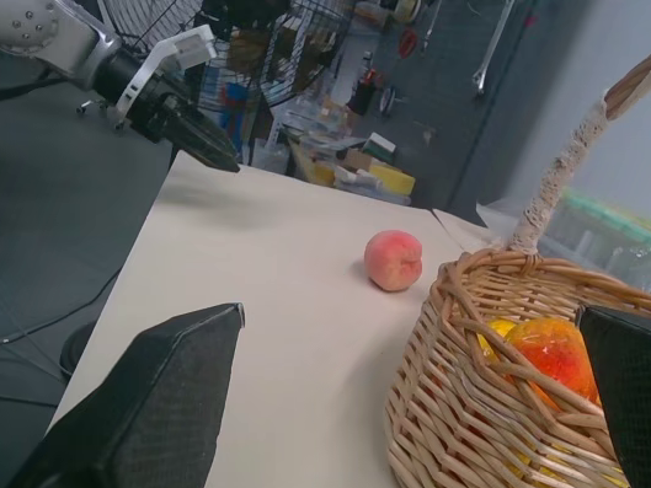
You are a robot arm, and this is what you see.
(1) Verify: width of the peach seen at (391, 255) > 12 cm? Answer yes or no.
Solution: no
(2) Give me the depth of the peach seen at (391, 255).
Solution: 43.7 cm
